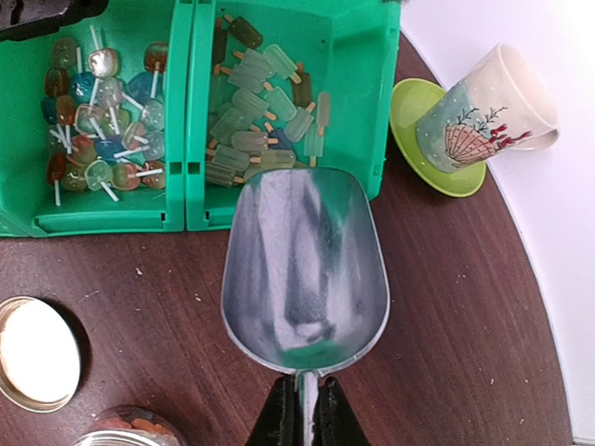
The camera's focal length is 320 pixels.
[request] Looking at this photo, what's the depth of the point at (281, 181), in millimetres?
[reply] Depth: 143 millimetres.
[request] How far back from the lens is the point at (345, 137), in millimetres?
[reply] 223 millimetres from the camera.
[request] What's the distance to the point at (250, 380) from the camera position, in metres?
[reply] Depth: 0.212 metres.
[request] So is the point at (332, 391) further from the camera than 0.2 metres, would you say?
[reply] no
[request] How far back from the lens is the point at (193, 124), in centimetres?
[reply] 15.3 centimetres.
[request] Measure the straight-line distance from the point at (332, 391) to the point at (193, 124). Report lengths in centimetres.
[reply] Around 13.8 centimetres, point to point.
